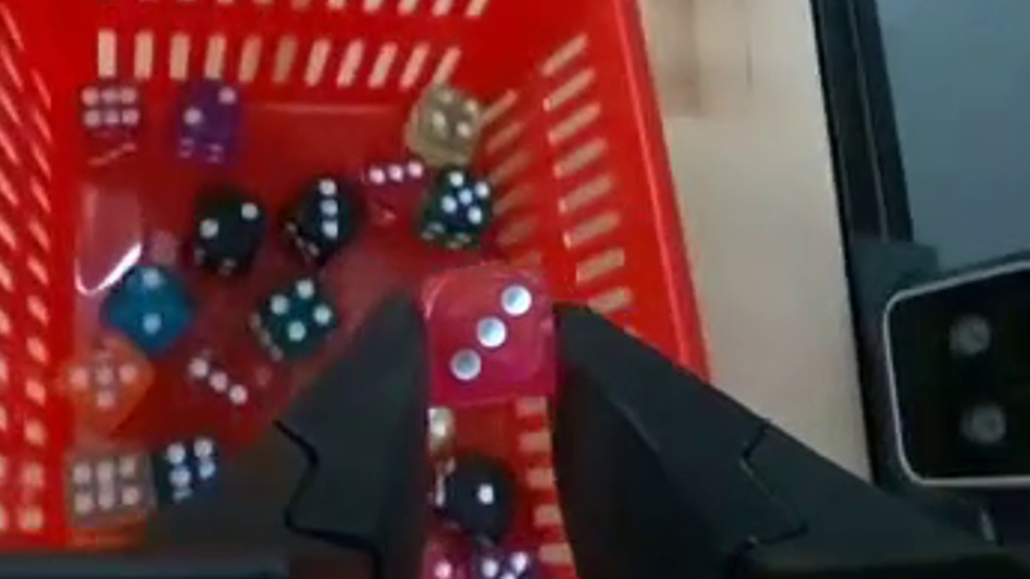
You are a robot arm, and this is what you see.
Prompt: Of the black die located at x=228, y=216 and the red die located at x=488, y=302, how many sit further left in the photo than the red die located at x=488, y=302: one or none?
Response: one

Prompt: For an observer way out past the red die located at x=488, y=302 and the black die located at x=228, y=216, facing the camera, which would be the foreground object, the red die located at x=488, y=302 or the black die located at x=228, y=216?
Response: the black die

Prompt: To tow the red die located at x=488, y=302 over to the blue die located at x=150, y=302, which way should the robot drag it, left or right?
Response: left

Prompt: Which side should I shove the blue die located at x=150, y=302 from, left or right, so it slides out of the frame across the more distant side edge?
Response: left

